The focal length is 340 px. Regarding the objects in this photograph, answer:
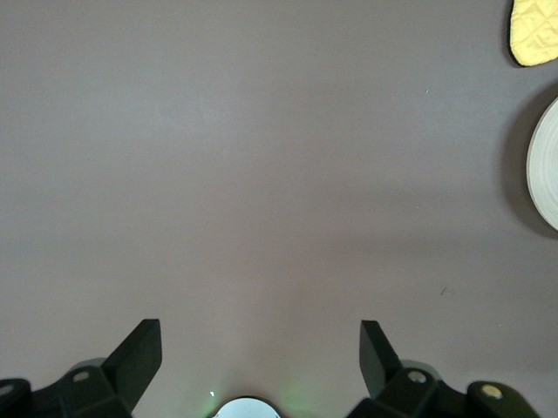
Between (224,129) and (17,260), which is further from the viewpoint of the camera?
(17,260)

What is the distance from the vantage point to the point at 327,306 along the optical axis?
66.5 centimetres

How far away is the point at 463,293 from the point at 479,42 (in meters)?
0.456

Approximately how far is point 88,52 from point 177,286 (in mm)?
455

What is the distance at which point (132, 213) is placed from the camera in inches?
25.16

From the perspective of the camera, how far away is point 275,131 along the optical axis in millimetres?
603

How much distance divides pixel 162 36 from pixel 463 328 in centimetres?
78.5

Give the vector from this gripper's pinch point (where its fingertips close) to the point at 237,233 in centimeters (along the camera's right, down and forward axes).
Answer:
(-7.3, -2.2, 47.7)

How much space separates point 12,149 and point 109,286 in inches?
12.28

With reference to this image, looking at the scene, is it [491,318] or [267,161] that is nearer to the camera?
[267,161]

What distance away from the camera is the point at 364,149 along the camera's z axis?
606mm

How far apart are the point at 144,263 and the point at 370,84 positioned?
0.537 meters

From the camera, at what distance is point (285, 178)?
619 mm

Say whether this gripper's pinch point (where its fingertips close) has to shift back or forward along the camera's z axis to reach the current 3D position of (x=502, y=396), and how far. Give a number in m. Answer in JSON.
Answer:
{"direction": "back", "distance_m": 0.071}

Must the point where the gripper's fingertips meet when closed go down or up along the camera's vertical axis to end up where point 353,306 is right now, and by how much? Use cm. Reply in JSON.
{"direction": "down", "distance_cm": 12.1}

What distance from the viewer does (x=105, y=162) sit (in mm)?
622

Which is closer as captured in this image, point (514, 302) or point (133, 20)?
point (133, 20)

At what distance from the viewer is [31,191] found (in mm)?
636

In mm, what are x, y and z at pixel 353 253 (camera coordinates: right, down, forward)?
(136, 78, 643)

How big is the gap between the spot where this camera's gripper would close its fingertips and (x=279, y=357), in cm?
57.4

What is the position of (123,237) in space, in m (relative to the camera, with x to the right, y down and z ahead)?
(-0.305, 0.047, 0.649)

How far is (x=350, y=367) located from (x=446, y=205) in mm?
375

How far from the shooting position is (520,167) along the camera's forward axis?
0.606m

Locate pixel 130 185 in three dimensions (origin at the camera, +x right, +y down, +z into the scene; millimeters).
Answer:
(-283, -52, 629)

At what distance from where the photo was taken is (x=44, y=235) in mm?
652
